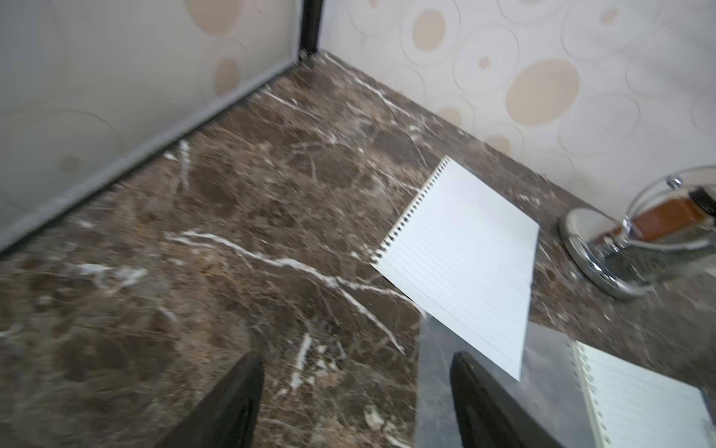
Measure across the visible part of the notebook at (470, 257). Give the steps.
Real span ~ 18.3 cm
Edges: (406, 209), (529, 303)
Span in the image = sqrt((529 - 406)**2 + (303 - 209)**2) = 155 px
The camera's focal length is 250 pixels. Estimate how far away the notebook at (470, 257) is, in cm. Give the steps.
Distance from the camera = focal length * real span / span in the image = 250 * 18.3 / 155 = 29.5 cm
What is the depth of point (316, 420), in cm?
18.7
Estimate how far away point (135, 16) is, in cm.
24.3
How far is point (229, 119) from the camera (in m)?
0.319
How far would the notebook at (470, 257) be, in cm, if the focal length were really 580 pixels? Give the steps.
Distance from the camera = focal length * real span / span in the image = 580 * 18.3 / 155 = 68.5 cm
